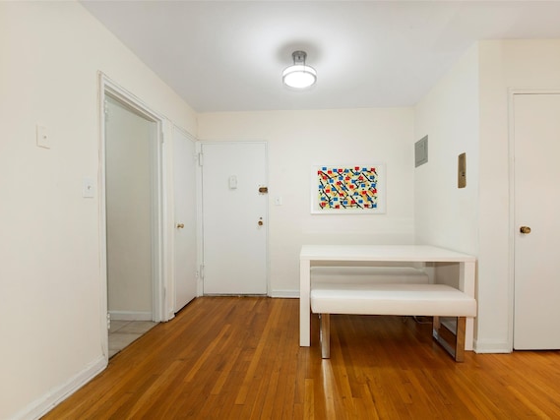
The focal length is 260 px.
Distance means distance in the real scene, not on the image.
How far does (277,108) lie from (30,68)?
227 cm

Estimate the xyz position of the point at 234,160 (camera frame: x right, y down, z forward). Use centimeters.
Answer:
(-56, -62, 333)

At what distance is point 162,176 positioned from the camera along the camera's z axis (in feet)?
8.46

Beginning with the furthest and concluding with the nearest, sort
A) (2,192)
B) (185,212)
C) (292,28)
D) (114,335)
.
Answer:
(185,212)
(114,335)
(292,28)
(2,192)

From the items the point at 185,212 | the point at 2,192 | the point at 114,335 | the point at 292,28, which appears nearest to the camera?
the point at 2,192

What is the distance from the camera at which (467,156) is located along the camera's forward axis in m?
1.99

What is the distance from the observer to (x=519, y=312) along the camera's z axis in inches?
72.8

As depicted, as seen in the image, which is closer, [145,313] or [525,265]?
[525,265]

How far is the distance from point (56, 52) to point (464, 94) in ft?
9.11

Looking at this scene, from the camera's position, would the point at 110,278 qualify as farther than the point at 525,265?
Yes

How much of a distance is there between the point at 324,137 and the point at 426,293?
211 cm

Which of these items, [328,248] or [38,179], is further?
[328,248]

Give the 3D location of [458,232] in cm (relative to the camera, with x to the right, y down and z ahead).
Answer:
(152, 19, 213)

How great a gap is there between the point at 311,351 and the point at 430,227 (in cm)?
175

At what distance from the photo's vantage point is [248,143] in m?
3.31

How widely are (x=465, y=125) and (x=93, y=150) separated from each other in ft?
8.97

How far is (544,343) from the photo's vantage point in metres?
1.84

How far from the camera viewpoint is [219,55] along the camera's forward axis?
6.94 ft

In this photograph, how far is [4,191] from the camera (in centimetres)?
125

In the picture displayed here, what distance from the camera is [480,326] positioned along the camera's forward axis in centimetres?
186

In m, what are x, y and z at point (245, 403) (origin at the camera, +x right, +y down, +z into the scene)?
(-0.18, 1.06, 1.44)

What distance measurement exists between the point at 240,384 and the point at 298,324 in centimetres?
95

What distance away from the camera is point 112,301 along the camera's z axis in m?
2.71
